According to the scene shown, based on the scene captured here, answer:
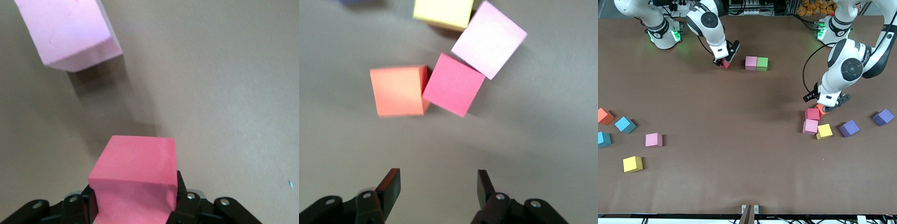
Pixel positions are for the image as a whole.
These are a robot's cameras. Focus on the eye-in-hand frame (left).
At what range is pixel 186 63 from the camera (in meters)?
0.192

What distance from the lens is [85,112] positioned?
0.704 ft

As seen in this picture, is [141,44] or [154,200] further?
[141,44]

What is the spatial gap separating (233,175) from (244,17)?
0.169 metres

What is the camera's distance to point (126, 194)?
114 millimetres

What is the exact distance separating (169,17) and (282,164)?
0.200 metres

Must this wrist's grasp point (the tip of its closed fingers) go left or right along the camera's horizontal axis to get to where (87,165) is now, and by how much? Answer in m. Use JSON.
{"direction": "left", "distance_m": 0.069}

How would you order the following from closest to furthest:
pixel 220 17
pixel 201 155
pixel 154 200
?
pixel 154 200 → pixel 220 17 → pixel 201 155

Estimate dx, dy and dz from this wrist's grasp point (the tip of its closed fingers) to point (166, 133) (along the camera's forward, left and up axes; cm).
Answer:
(4.4, -3.0, 3.6)

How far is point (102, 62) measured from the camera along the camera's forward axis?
0.203 m

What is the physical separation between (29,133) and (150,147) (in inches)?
6.96

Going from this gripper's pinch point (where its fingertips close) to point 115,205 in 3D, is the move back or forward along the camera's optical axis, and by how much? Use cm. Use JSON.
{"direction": "back", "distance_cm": 4.5}

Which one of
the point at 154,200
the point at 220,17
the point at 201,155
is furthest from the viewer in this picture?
the point at 201,155

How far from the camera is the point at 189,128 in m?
0.203

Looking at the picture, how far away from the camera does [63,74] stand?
8.29 inches

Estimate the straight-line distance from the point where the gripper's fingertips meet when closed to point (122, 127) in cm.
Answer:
6.8

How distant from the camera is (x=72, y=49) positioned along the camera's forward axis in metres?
0.143

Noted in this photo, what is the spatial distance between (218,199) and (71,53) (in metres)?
0.148

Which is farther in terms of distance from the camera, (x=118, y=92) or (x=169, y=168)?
(x=118, y=92)

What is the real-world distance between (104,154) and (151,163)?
3.7 centimetres

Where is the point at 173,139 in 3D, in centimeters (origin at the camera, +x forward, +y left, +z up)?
(15.6, -2.0, -2.3)

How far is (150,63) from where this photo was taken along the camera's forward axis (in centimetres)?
19.7

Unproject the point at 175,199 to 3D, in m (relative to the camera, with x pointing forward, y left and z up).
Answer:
(0.112, -0.015, -0.054)

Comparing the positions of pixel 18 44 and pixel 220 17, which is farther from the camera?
pixel 18 44

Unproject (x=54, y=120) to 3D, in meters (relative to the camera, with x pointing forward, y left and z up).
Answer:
(0.222, 0.119, -0.010)

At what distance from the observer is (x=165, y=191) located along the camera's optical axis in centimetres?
11.0

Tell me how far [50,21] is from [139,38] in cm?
8.6
